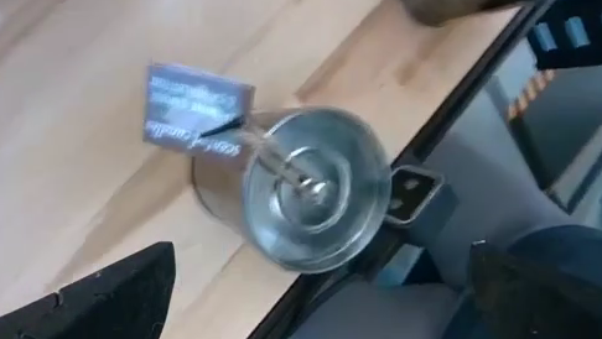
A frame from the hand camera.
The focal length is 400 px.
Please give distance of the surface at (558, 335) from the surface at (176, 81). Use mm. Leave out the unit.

154

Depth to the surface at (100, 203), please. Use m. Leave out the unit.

0.221

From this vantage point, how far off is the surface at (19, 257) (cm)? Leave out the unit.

20.5

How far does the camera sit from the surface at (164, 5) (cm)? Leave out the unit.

22.5

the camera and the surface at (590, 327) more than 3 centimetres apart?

Yes

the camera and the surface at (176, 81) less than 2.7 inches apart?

No

